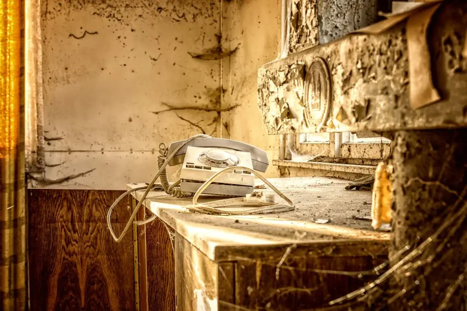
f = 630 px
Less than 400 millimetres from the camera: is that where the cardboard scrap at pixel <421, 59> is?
nope

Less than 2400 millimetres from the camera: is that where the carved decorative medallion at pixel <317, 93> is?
yep

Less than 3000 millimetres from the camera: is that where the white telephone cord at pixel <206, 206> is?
yep

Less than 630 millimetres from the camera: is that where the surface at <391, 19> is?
nope

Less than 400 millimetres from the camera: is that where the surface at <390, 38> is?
nope

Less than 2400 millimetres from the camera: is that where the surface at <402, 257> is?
yep

